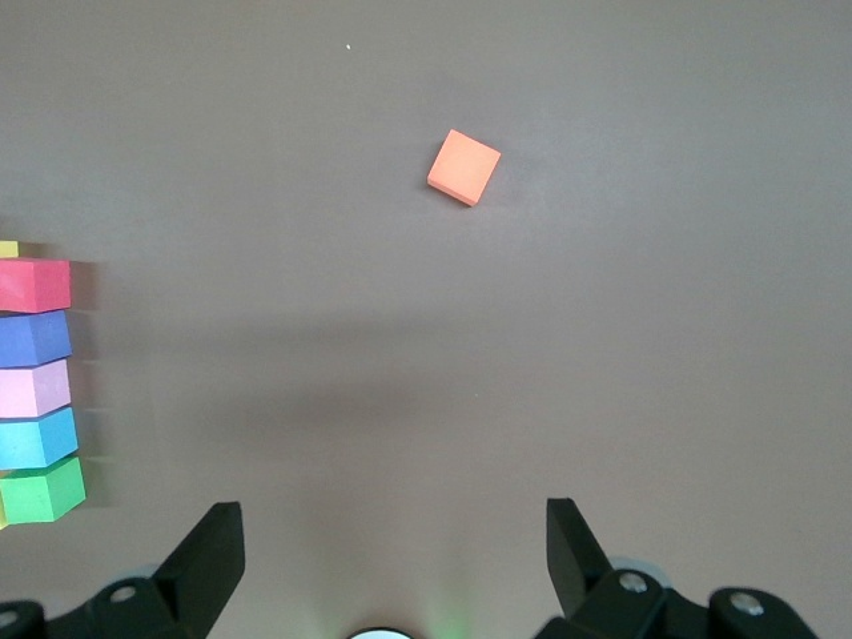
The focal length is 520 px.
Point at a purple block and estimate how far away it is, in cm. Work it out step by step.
Location: (36, 392)
Edges: (30, 368), (37, 417)
Apparent span = sqrt((37 - 30)^2 + (417 - 368)^2) = 49 px
Actual span: about 6.1 cm
Distance from the camera = focal length * actual span / apparent span = 520 * 6.1 / 49 = 64.7 cm
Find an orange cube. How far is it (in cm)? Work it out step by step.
Location: (466, 163)
Edges: (449, 195), (476, 142)
Apparent span = sqrt((476 - 449)^2 + (195 - 142)^2) = 59 px
Actual span: about 6.4 cm
Distance from the camera = focal length * actual span / apparent span = 520 * 6.4 / 59 = 56.4 cm
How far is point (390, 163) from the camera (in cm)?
62.5
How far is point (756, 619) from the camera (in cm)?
9.1
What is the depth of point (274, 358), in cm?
66.6
